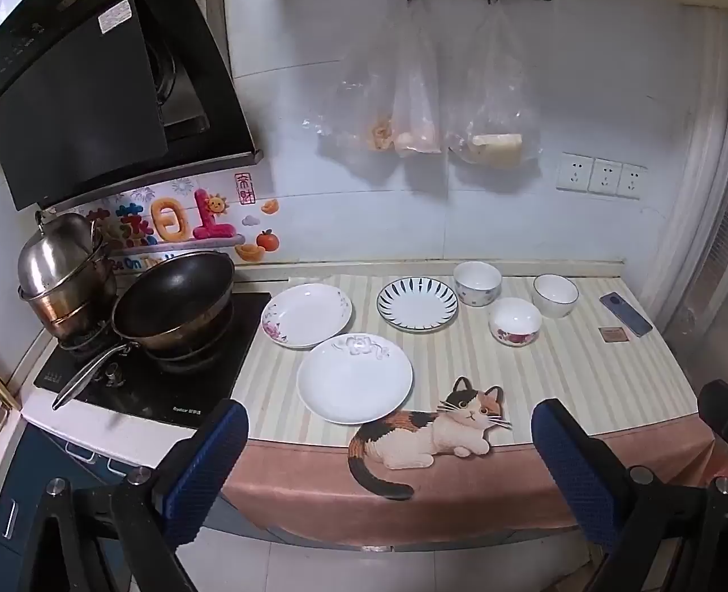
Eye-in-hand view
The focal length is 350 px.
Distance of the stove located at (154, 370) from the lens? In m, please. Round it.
I'd say 0.67 meters.
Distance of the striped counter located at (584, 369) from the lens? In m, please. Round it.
I'd say 0.61 meters.
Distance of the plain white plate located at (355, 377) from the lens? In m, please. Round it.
I'd say 0.65 meters.
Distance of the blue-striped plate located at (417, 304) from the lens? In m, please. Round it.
I'd say 0.81 meters.
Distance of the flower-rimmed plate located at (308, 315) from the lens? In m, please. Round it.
I'd say 0.81 meters.
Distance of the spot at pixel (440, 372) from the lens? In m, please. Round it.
I'd say 0.65 meters.
